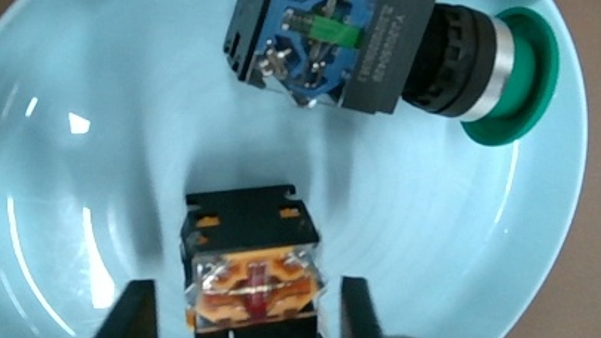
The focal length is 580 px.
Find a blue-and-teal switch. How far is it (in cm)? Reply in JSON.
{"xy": [377, 31], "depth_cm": 12.8}
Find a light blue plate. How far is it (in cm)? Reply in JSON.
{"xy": [28, 218], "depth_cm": 15.3}
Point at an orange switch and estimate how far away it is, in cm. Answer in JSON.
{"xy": [253, 294], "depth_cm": 14.6}
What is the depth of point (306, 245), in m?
0.15
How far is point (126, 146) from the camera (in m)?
0.15
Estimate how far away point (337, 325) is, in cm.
19.9
